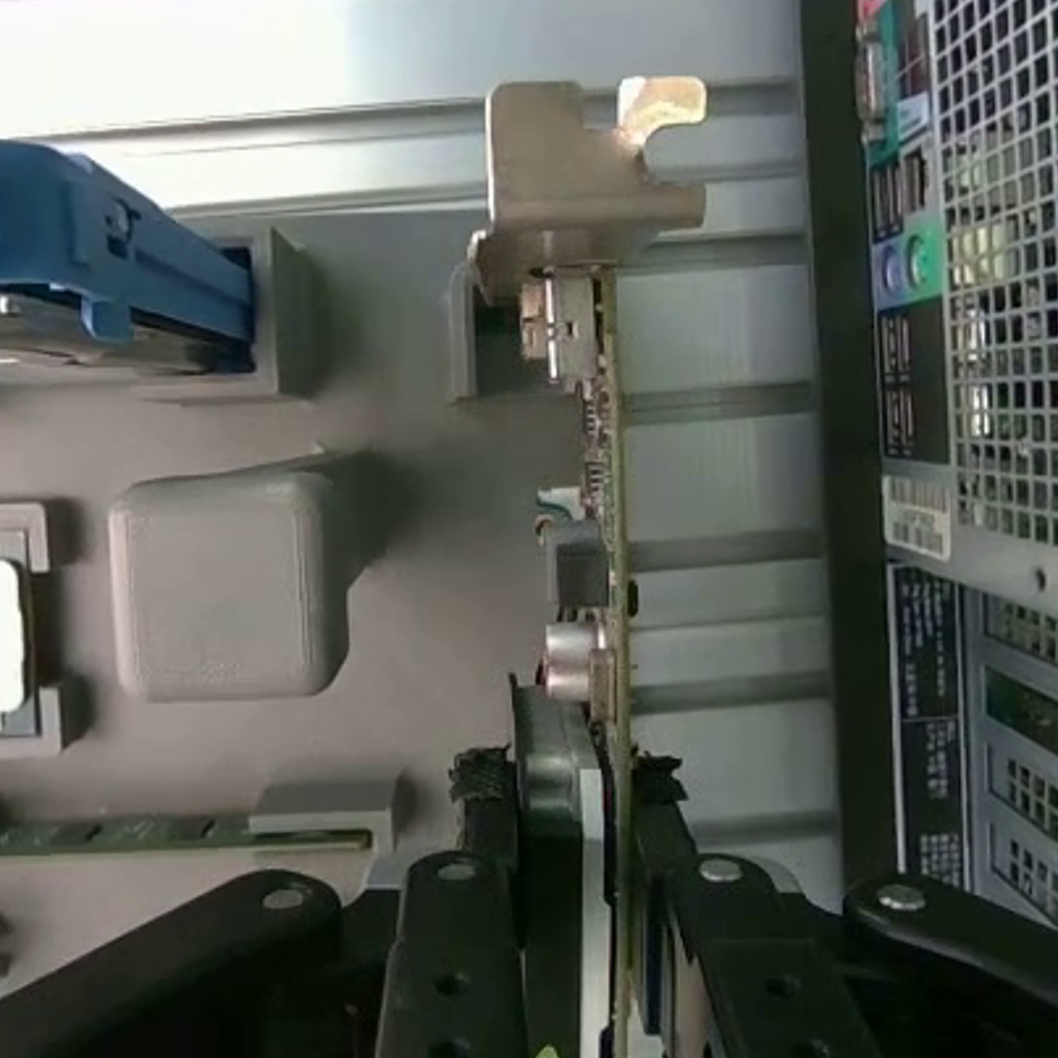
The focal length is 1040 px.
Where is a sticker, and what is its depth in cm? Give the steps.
Location: (917, 502)
Opposite edges: (917, 479), (917, 552)
Span in the image = 552 - 479 = 73 px
Actual span ~ 1.8 cm
Distance = focal length * actual span / span in the image = 1040 * 1.8 / 73 = 25.6 cm
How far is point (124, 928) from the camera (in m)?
0.277
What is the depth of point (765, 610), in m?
0.283
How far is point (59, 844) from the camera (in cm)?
25.9
